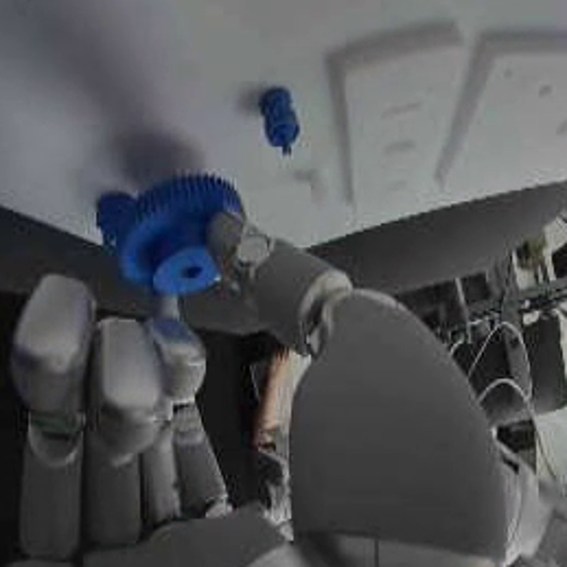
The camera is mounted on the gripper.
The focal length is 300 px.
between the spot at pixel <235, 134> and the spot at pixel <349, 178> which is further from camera The spot at pixel <349, 178>.
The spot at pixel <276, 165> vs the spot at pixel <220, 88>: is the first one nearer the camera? No.
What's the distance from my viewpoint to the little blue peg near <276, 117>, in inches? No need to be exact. 4 inches.
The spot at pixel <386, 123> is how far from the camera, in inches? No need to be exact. 5 inches.
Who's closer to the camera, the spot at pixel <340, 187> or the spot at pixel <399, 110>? The spot at pixel <399, 110>.
